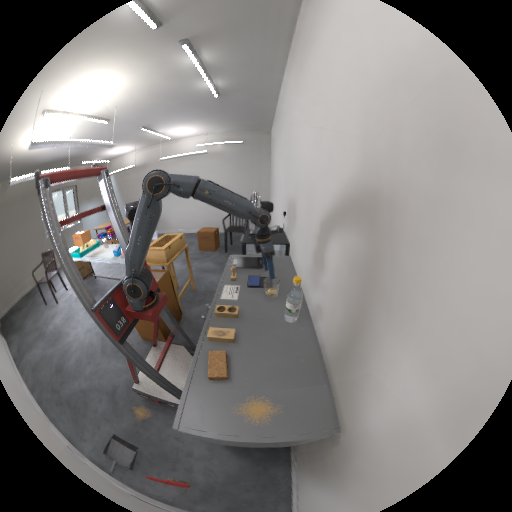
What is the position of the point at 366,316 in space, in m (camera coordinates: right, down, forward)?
(0.251, 0.138, 0.317)

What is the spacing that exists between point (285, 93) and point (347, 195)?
168.3 centimetres

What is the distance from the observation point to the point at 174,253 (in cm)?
164.5

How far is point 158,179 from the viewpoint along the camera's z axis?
18.07 inches

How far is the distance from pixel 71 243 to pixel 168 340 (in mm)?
5327

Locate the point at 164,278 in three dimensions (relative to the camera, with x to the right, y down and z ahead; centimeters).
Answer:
(-82.8, 20.4, 139.1)

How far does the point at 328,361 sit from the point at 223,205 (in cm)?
66.8

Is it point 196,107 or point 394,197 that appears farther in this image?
point 196,107

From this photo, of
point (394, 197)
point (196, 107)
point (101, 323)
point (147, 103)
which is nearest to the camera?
point (394, 197)

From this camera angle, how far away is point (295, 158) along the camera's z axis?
1070 millimetres

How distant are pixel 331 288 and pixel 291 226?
0.853 metres

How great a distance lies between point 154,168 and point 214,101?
308.2cm

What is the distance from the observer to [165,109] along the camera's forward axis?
1.699 m

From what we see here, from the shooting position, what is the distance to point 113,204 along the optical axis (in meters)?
0.638

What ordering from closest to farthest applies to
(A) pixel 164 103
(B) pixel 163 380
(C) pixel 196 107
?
1. (B) pixel 163 380
2. (A) pixel 164 103
3. (C) pixel 196 107

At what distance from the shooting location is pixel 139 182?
3.986m

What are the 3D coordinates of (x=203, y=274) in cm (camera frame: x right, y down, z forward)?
(-82.4, 29.0, 259.4)

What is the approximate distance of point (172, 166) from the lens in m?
3.843

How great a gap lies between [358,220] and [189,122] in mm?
3666

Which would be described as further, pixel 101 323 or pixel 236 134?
pixel 236 134

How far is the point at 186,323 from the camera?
1.648 meters

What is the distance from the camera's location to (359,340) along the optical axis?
1.072ft
